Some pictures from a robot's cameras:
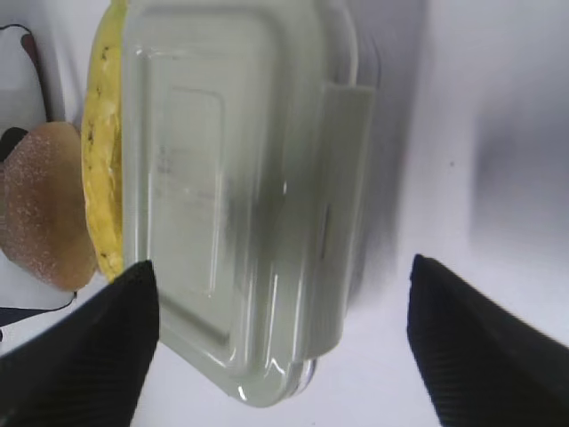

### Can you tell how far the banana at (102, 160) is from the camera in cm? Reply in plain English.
It's about 24.0 cm away.

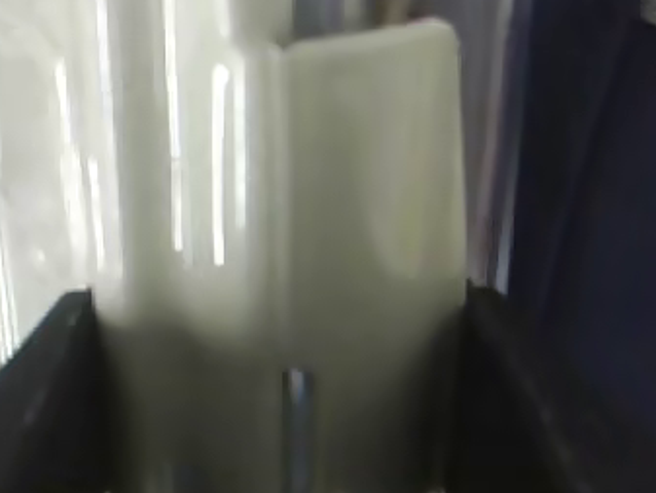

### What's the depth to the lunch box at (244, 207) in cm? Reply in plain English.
Close to 8.5 cm.

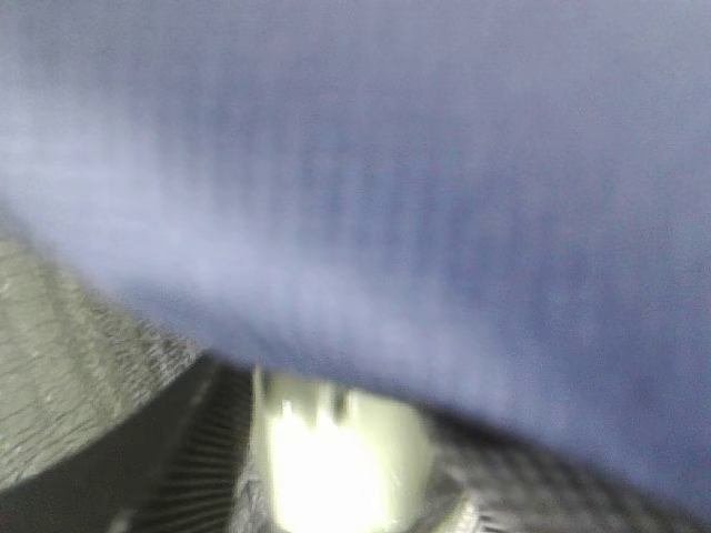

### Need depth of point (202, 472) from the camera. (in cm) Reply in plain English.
7.2 cm, roughly.

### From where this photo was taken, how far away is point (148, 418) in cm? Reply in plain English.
Roughly 8.1 cm from the viewpoint.

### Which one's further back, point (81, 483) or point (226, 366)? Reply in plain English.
It's point (226, 366).

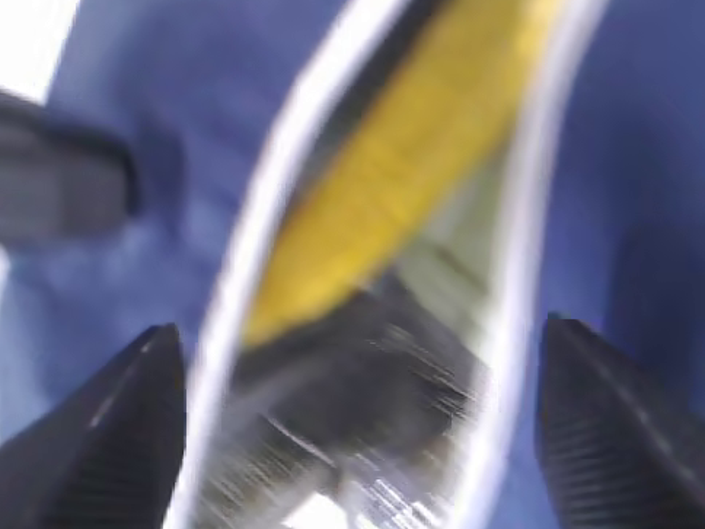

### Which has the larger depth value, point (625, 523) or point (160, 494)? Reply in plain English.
point (160, 494)

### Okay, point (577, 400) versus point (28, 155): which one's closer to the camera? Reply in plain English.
Point (577, 400) is nearer the lens.

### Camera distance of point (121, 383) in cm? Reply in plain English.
Around 9.7 cm.

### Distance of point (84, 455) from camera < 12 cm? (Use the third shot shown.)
yes

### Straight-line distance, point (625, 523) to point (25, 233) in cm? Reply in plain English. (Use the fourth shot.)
Estimated: 13.1 cm.

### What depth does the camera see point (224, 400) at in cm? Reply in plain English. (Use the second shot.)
Depth: 9.4 cm.

